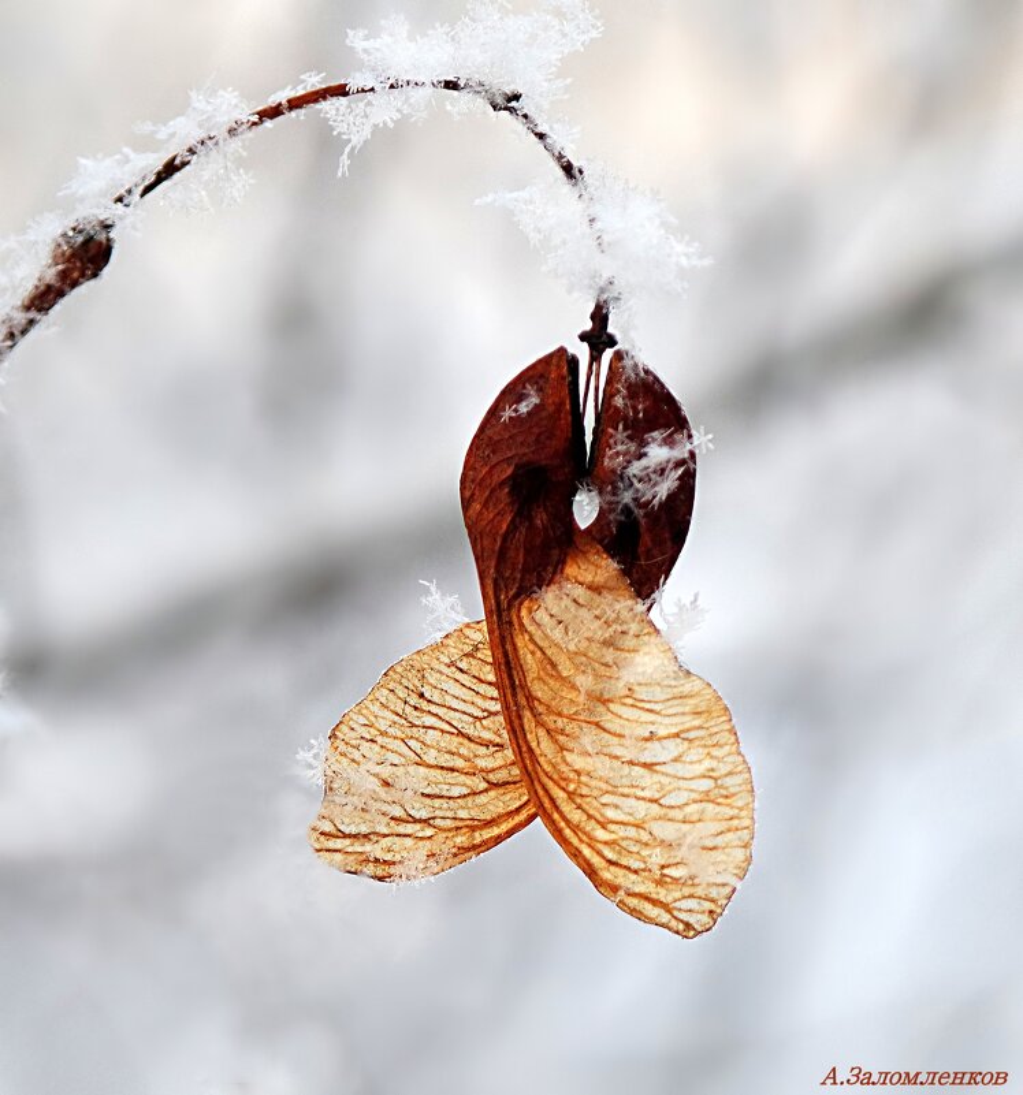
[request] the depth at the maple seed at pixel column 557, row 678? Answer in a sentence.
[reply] The camera is separated from the maple seed at pixel column 557, row 678 by 3.1 in.
